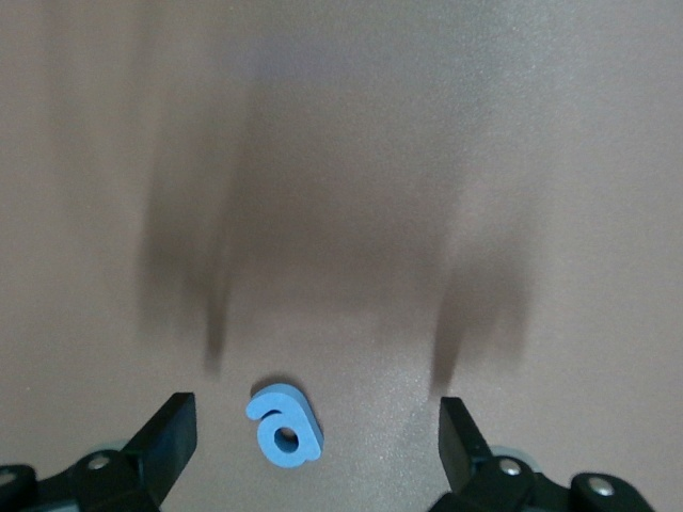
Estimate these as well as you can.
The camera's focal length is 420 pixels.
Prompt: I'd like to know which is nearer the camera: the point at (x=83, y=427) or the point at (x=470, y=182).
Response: the point at (x=470, y=182)

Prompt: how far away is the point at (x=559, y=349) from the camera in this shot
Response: 0.159 m

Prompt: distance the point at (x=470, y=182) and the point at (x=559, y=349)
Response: 0.073 m

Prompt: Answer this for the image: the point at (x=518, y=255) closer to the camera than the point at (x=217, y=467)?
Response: yes

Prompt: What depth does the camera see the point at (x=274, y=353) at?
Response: 0.172 m

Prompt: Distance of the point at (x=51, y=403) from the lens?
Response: 0.186 m

